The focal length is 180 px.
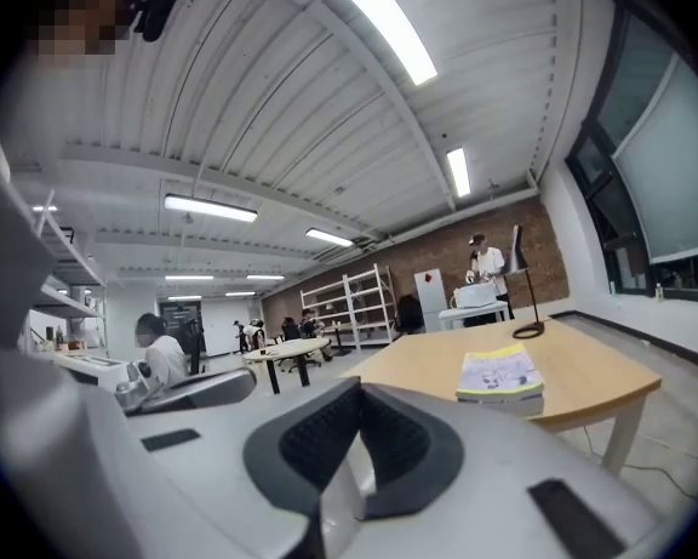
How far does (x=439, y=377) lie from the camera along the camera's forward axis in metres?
0.515

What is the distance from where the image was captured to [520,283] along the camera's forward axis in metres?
2.809

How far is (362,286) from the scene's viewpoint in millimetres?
5021

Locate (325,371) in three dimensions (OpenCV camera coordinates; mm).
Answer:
(-477, 1803, 3323)

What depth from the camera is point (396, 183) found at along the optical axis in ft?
9.056

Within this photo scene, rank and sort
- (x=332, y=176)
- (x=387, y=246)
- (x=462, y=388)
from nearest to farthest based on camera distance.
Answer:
(x=462, y=388), (x=332, y=176), (x=387, y=246)

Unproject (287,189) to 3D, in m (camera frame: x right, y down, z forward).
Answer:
(-0.904, -1.321, 2.493)

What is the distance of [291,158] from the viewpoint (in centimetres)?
193.4

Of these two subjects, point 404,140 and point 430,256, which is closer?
point 404,140

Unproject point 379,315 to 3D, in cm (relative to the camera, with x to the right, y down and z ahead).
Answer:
(81.9, 96.7, 473.1)

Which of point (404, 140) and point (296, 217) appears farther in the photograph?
point (296, 217)

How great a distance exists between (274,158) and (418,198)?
2.631 metres

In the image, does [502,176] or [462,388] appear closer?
[462,388]

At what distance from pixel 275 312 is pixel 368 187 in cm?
486.4

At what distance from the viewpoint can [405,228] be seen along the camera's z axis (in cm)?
465.8

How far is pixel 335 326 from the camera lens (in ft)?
14.779

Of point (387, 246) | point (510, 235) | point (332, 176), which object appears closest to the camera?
point (332, 176)

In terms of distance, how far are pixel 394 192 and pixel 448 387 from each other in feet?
10.512

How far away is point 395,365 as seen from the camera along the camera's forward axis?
754mm

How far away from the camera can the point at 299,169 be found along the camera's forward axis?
2.143 metres

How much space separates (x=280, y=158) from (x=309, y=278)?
13.307ft

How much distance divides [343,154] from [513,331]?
241.9cm

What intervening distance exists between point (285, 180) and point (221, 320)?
5190mm
